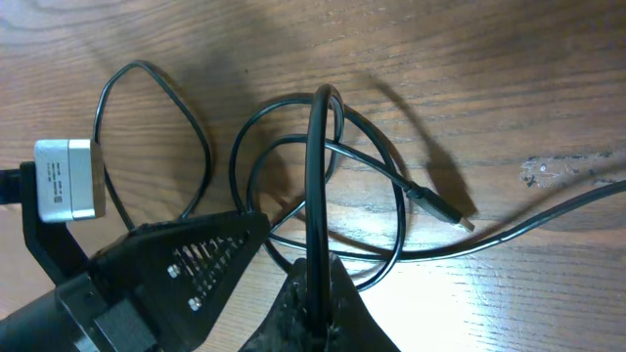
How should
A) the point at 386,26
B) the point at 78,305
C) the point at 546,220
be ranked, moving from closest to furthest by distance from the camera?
the point at 78,305 → the point at 546,220 → the point at 386,26

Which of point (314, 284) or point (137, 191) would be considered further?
point (137, 191)

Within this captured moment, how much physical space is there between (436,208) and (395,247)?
1.42 inches

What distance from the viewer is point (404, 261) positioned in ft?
0.65

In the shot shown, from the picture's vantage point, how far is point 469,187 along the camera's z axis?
17.7 cm

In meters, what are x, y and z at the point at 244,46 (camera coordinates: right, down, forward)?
(-0.048, -0.093, 0.230)

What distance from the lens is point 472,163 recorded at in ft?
0.57

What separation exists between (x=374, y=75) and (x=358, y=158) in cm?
5.1

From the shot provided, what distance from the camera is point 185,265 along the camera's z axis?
0.553ft

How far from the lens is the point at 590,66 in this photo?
0.479 ft

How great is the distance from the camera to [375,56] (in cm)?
18.9

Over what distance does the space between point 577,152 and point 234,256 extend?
18.8 centimetres

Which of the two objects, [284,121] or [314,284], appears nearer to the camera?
[314,284]

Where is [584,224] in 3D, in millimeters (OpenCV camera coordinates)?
(136, 25, 155)

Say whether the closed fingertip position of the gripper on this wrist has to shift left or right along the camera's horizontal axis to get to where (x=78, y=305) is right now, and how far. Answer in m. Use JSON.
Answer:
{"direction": "left", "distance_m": 0.101}

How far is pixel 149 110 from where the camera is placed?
286 mm

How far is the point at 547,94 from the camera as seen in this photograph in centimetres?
15.5

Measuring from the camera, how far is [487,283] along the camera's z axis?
0.18 meters

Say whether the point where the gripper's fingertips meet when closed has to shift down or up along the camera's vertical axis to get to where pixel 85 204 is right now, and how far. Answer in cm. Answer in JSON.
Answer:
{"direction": "up", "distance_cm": 1.9}

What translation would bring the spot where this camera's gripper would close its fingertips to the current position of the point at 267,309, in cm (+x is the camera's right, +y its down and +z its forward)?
(-3.4, 7.5, 16.3)

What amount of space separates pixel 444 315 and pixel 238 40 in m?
0.23

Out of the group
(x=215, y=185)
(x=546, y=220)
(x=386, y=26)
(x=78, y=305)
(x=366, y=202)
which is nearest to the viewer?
(x=78, y=305)

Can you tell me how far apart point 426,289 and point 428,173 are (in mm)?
73

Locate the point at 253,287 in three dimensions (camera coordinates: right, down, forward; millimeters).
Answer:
(-46, 93, 260)

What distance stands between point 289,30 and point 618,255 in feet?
0.72

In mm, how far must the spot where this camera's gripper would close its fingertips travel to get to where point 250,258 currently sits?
106

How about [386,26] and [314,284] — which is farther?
[386,26]
